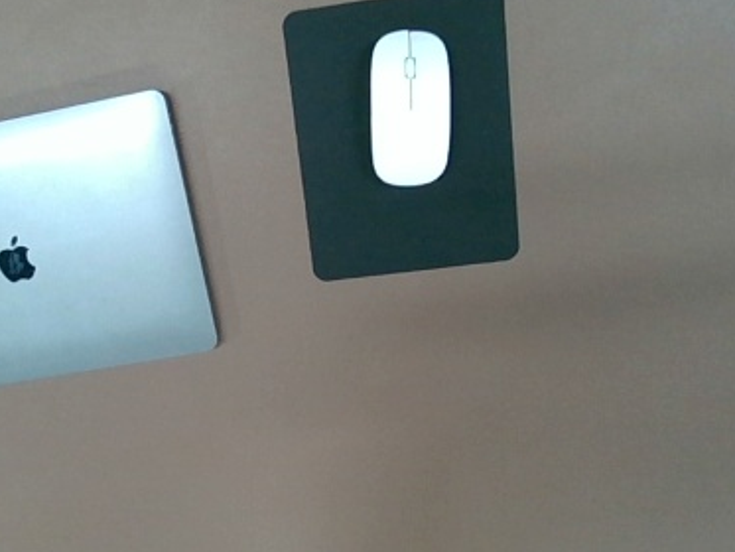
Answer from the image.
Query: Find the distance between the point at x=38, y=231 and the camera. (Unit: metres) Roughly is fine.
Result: 0.59 m
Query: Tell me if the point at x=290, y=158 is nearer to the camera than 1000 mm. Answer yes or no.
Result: Yes
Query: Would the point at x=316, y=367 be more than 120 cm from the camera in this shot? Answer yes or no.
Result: No
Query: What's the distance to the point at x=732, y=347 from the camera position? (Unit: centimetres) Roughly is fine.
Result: 65 cm
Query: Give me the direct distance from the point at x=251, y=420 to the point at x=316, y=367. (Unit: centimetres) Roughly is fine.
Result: 7 cm
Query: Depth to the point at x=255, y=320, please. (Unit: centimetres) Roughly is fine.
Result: 63 cm
